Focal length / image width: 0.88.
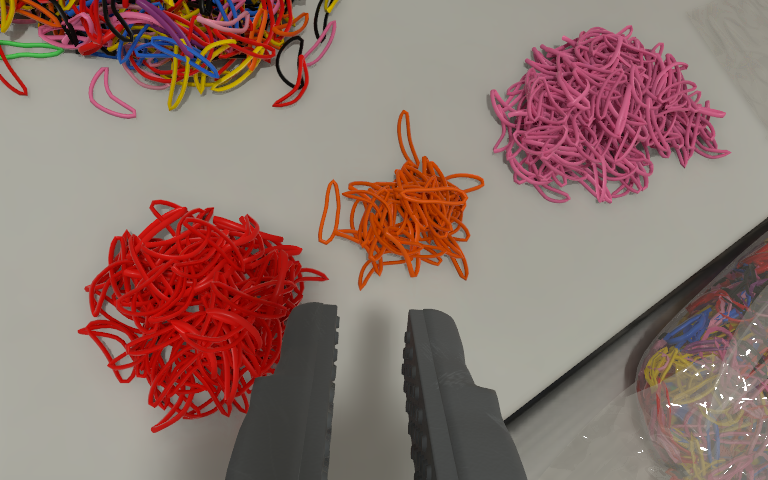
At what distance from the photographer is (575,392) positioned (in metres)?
0.343

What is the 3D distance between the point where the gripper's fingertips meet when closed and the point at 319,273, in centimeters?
10.3

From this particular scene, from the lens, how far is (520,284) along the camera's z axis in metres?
0.297

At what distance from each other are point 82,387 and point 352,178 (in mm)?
131

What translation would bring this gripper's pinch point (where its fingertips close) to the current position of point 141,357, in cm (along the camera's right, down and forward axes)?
(-7.9, 1.6, 6.5)

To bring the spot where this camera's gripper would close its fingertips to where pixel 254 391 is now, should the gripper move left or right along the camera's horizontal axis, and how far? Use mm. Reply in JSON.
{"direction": "left", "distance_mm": 20}

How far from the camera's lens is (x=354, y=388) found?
0.259m

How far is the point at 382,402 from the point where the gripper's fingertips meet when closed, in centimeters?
10.1

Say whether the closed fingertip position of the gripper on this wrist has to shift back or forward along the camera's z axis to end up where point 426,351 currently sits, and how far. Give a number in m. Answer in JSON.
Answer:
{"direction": "back", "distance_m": 0.024}

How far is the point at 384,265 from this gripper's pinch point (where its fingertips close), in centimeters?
11.3

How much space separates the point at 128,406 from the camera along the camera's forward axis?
0.233 m

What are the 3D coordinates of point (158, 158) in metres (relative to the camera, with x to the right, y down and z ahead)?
(-0.088, -0.032, 0.267)

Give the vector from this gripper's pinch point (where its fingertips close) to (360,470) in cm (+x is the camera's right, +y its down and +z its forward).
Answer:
(-0.5, 6.0, 8.3)

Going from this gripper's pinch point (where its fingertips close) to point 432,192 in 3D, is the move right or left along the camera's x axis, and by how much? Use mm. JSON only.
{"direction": "right", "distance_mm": 23}

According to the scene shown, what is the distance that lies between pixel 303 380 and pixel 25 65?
207 mm

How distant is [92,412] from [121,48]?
0.136m

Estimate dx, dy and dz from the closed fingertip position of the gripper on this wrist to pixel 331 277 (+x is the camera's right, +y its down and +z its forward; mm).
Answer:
(-18, -9, 105)

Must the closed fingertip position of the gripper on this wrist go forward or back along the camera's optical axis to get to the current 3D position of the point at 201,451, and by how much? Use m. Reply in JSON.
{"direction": "forward", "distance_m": 0.069}

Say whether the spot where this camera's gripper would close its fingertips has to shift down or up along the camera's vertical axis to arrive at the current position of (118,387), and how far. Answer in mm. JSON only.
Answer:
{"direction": "down", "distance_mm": 27}

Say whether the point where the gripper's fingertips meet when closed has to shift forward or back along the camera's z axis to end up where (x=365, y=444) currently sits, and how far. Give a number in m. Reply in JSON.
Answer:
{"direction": "forward", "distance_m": 0.087}
